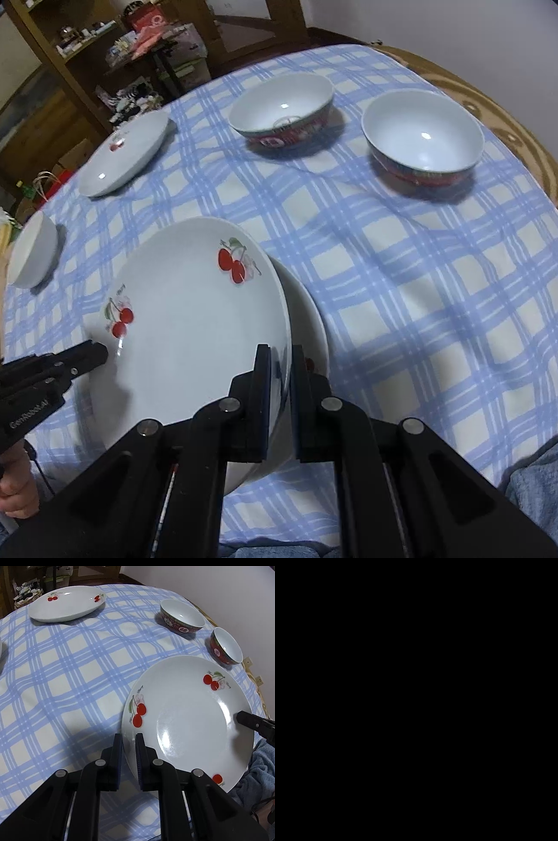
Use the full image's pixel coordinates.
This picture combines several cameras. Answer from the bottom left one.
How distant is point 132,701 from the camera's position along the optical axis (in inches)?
5.31

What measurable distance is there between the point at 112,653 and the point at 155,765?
0.168 meters

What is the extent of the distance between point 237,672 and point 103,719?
0.386 metres

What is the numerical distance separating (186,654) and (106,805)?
0.285 metres

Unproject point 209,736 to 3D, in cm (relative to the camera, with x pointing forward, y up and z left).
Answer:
(15.3, -4.4, -9.8)

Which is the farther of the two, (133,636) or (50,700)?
(133,636)

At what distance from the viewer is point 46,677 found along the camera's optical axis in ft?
0.490

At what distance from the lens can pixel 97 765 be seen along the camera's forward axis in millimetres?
73

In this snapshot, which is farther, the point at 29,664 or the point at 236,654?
the point at 236,654

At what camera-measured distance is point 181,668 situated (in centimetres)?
15.7

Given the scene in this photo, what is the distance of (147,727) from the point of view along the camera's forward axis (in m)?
0.143

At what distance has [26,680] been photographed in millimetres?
137

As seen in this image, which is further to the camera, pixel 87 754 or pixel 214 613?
pixel 214 613

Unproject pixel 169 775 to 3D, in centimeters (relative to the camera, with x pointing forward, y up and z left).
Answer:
(6.5, -4.1, -1.9)

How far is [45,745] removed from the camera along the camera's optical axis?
4.91 inches

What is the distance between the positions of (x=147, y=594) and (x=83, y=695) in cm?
36.6

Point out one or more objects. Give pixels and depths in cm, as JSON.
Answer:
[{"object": "table", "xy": [46, 692], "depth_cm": 14.3}, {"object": "cherry-printed plate", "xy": [190, 718], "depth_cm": 15.7}]

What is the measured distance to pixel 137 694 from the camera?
0.138 m
